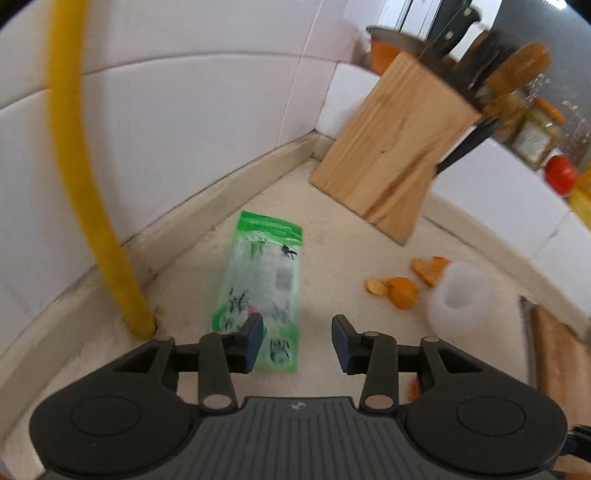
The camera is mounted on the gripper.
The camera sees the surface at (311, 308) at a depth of 245 mm.
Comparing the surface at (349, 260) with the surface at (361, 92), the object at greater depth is the surface at (361, 92).
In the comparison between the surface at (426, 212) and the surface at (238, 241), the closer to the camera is the surface at (238, 241).
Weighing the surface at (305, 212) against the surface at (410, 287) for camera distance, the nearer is the surface at (410, 287).
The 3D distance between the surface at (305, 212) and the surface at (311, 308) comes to 134 mm.
